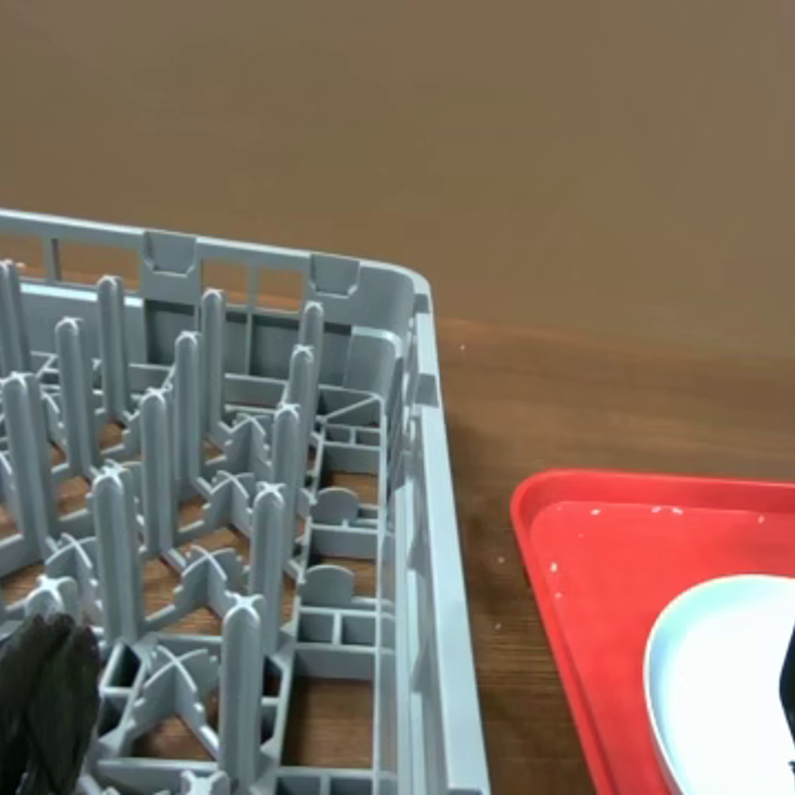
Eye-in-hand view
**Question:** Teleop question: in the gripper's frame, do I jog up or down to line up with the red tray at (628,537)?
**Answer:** It's down.

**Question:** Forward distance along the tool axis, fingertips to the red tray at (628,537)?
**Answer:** 10.0 inches or so.

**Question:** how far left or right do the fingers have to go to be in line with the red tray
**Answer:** Should be 4.1 inches to the right.

